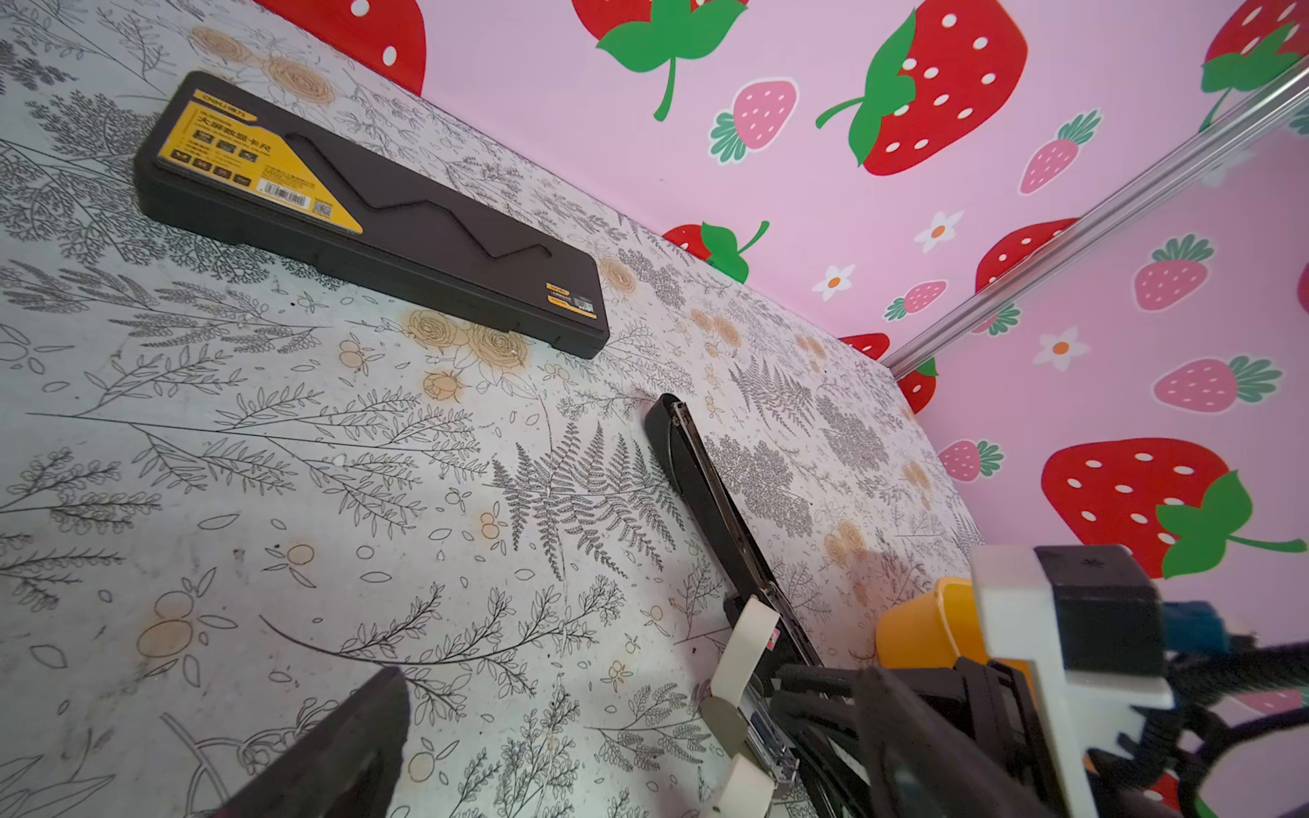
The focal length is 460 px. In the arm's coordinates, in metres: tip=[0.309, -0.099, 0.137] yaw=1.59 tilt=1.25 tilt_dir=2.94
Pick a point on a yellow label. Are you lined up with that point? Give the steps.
Yellow label: pixel (206, 97)
Spot straight below the gripper: (449, 773)
Gap right in the picture: about -0.198 m
Gap up in the picture: about 0.252 m
Picture right, in the arm's axes = (cos(yaw), sin(yaw)) = (cos(1.59), sin(1.59)) = (-0.019, 1.000)
Picture up, in the arm's axes = (-sin(yaw), cos(yaw)) = (-1.000, -0.019)
Move = gap right * picture right + gap up * picture up = -0.198 * (-0.019, 1.000) + 0.252 * (-1.000, -0.019) = (-0.248, -0.203) m
Goal = tip + move = (0.309, -0.099) + (-0.248, -0.203) = (0.061, -0.302) m
Distance to move = sqrt((-0.248)^2 + (-0.203)^2) = 0.320 m
Lined up (within 0.02 m)? 0.320 >= 0.02, so no
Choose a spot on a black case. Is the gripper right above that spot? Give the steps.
Black case: pixel (443, 251)
Spot straight below the gripper: (449, 773)
Gap right in the picture: about -0.074 m
Gap up in the picture: about 0.238 m
Picture right, in the arm's axes = (cos(yaw), sin(yaw)) = (cos(1.59), sin(1.59)) = (-0.019, 1.000)
Picture up, in the arm's axes = (-sin(yaw), cos(yaw)) = (-1.000, -0.019)
Move = gap right * picture right + gap up * picture up = -0.074 * (-0.019, 1.000) + 0.238 * (-1.000, -0.019) = (-0.237, -0.079) m
Goal = tip + move = (0.309, -0.099) + (-0.237, -0.079) = (0.072, -0.178) m
Distance to move = sqrt((-0.237)^2 + (-0.079)^2) = 0.250 m
Lined up (within 0.02 m)? 0.250 >= 0.02, so no
